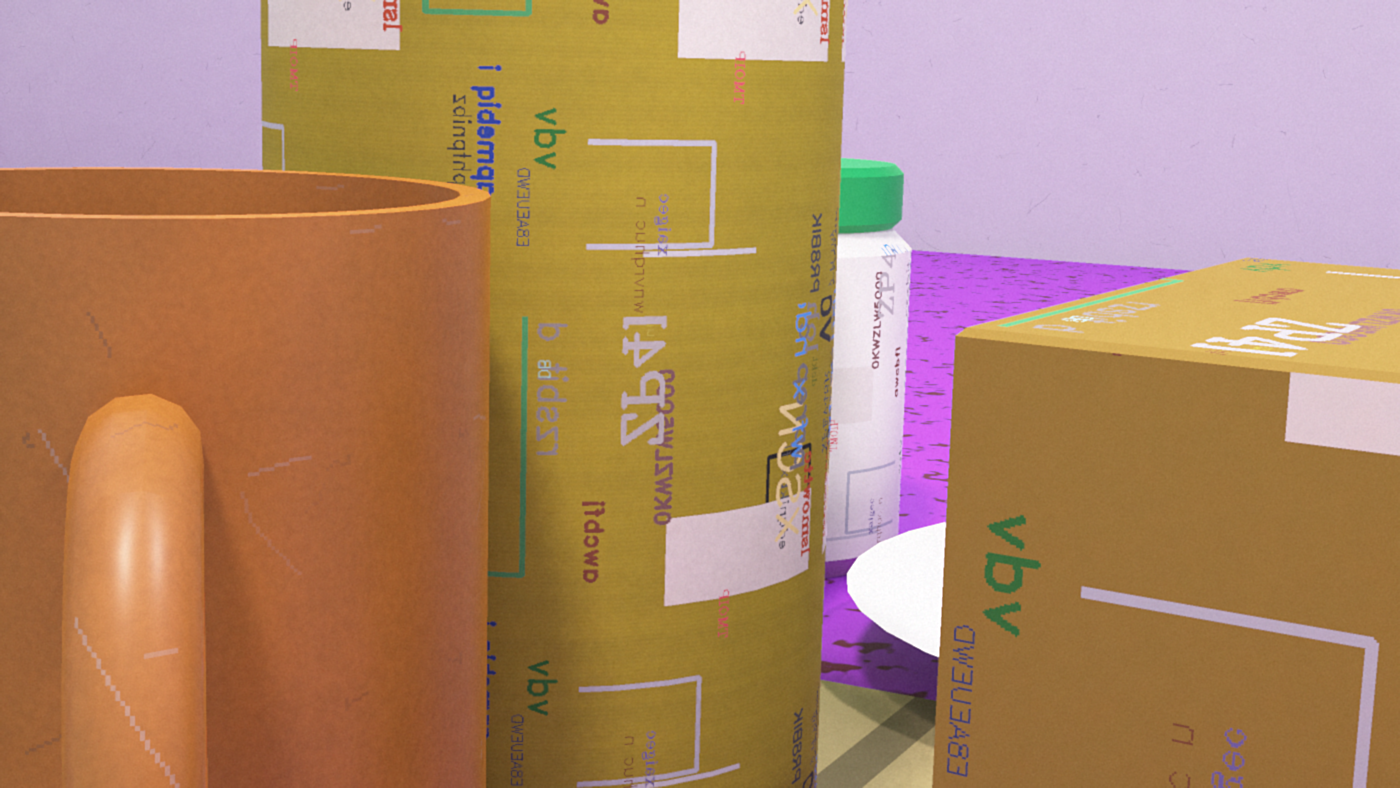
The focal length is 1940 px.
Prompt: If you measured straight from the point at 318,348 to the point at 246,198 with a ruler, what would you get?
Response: 6.0 centimeters.

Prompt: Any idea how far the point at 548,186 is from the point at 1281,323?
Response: 8.2 centimeters.

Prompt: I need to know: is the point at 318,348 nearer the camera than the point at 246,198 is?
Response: Yes.

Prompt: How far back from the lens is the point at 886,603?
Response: 38.2 centimeters.

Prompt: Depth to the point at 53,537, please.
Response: 16.4 centimeters.

